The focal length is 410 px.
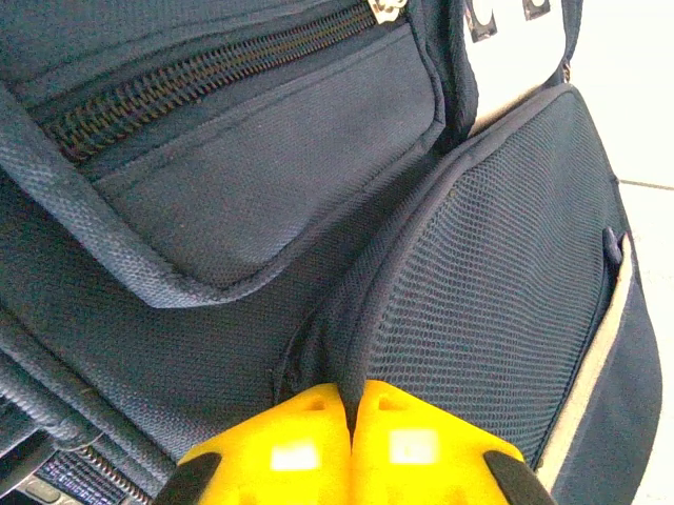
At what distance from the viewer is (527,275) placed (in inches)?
6.06

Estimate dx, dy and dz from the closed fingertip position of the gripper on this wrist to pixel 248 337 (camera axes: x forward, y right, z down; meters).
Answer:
(0.007, -0.024, -0.015)

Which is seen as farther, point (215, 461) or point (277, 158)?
point (277, 158)

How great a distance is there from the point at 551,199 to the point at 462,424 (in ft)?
0.427

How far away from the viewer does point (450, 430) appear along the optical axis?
0.068m

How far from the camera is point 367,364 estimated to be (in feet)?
0.302

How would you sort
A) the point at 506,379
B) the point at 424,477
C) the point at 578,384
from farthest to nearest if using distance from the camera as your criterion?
the point at 578,384 > the point at 506,379 > the point at 424,477

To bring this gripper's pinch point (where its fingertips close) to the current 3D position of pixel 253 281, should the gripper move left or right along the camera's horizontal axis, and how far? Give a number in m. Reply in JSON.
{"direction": "left", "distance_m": 0.021}

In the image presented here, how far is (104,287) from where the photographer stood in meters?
0.084

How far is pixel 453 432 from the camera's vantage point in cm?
6.8

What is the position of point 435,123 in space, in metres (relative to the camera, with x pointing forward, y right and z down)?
(0.144, 0.033, -0.045)

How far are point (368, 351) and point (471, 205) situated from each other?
0.063 m

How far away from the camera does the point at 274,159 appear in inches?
3.77

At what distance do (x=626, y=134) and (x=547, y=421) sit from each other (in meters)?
0.569

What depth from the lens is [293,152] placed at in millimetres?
100

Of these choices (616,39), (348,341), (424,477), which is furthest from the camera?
(616,39)

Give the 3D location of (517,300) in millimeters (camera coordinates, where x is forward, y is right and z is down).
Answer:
(148, 63, 17)

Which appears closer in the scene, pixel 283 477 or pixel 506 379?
pixel 283 477

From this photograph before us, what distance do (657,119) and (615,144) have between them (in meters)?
0.080

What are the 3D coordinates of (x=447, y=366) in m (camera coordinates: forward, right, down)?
(0.121, 0.031, 0.033)

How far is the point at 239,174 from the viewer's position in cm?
9.0

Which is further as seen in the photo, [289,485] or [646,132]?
[646,132]

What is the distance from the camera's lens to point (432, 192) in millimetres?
119

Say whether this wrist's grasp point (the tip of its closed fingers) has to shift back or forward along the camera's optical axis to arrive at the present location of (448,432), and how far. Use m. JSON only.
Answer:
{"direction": "back", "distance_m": 0.025}

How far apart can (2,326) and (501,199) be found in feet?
0.453

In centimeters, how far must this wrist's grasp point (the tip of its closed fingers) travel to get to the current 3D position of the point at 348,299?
2.6

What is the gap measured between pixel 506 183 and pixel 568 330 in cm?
7.5
